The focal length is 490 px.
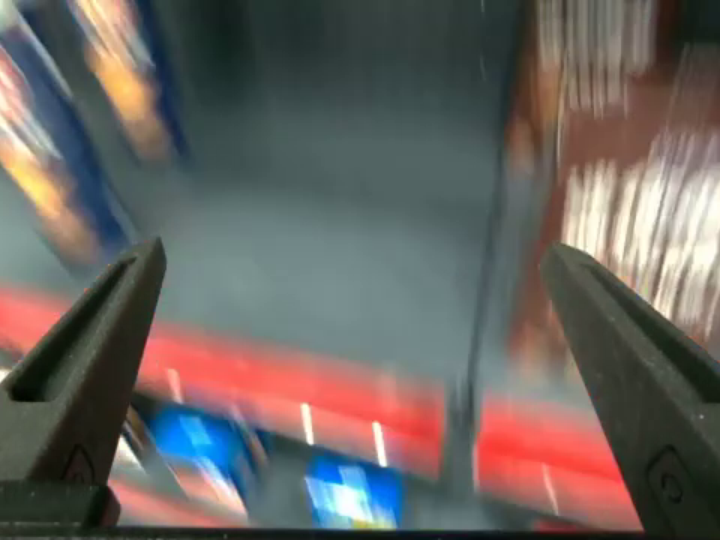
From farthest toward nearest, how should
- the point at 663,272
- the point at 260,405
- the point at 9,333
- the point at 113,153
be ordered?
the point at 113,153, the point at 9,333, the point at 260,405, the point at 663,272

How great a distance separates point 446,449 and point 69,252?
32.0cm

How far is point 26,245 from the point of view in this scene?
1.327ft

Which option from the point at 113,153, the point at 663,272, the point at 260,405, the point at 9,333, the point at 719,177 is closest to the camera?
the point at 719,177

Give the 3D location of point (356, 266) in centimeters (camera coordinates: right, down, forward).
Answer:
(-0.4, -0.3, 38.2)

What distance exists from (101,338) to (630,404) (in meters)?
0.095

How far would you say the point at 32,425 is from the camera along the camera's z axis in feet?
0.219

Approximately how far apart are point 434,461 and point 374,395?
5.2 centimetres

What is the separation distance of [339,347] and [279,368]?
42 millimetres

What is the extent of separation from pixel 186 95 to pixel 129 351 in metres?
0.518

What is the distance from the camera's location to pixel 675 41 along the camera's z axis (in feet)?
1.185

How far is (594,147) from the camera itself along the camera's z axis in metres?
0.247

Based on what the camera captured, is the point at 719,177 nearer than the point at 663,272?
Yes

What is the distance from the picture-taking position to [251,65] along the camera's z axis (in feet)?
1.671

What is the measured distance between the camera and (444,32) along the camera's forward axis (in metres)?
0.439

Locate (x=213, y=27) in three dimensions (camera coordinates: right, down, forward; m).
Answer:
(-0.152, -0.251, 0.494)

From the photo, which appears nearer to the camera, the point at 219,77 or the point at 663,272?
the point at 663,272

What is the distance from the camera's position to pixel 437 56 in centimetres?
45.4

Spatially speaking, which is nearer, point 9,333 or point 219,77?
point 9,333

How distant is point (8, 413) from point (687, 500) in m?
0.103

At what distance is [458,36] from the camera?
17.28 inches

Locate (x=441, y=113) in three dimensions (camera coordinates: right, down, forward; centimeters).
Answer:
(7.9, -15.4, 48.7)

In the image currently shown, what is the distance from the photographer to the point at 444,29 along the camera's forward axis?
1.436 ft
